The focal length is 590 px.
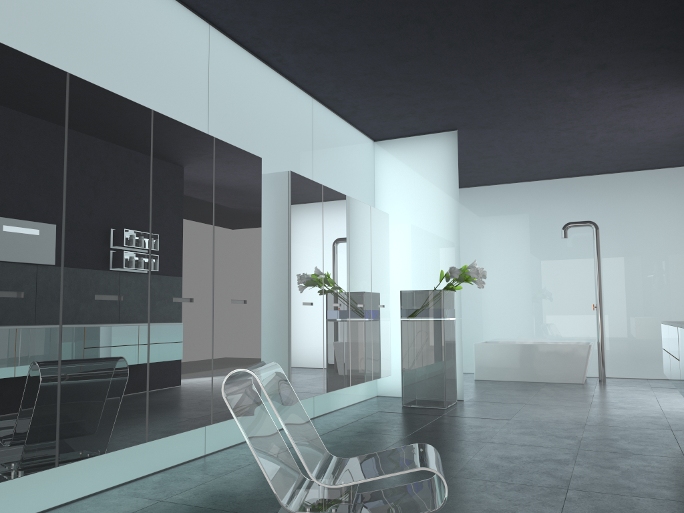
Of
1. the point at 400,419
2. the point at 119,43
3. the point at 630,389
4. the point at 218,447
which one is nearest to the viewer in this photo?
the point at 119,43

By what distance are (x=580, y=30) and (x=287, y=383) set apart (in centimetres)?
423

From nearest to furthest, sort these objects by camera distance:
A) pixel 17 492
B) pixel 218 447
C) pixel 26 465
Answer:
pixel 26 465
pixel 17 492
pixel 218 447

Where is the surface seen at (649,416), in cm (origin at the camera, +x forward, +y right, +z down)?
(673, 350, 167)

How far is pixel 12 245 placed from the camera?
3.03 metres

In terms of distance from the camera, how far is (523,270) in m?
11.6

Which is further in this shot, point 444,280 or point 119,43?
point 444,280

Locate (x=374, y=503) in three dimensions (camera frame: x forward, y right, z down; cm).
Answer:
(358, 20, 141)

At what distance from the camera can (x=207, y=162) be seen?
14.9 feet

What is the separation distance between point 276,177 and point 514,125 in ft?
13.4

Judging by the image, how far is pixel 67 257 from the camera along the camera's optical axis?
334 centimetres

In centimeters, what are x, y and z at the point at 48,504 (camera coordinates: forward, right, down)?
(361, -179, 144)

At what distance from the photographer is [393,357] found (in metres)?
8.54

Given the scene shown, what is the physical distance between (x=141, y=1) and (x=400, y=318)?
4.76 meters

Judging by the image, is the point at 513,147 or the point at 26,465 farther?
the point at 513,147

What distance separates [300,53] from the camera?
233 inches

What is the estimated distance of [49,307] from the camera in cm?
322

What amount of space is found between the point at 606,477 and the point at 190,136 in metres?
3.90

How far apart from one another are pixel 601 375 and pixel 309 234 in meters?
6.70

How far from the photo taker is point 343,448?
17.2 feet

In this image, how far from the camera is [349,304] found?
6.84m

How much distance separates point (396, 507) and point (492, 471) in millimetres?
1324
